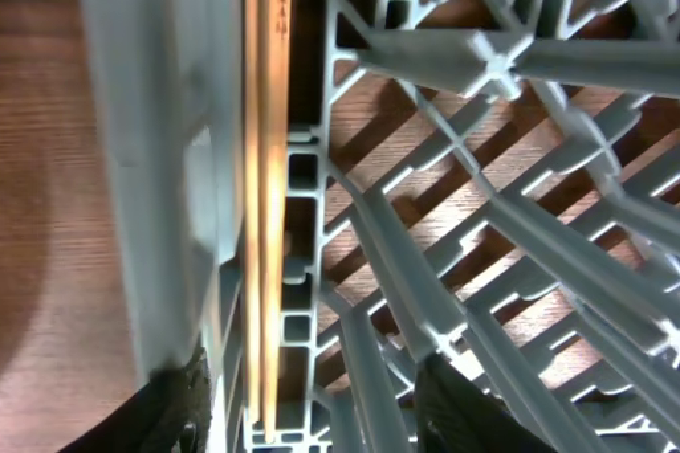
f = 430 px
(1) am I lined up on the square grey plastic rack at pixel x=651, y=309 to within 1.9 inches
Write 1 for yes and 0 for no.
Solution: 0
